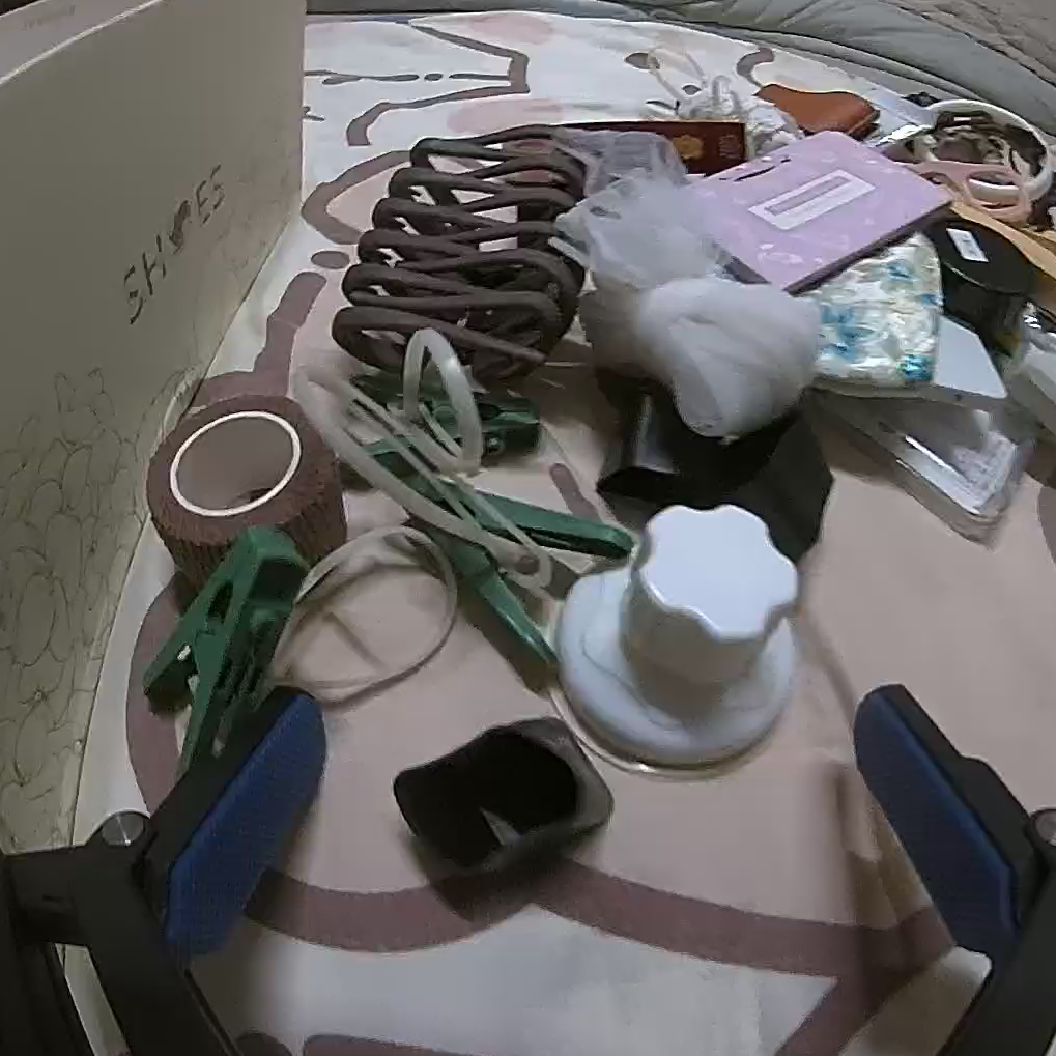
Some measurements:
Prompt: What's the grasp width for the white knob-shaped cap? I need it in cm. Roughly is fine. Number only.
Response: 3

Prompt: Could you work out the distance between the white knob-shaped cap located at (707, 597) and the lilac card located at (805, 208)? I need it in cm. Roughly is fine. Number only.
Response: 16

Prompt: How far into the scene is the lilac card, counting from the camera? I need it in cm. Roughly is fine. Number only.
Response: 19

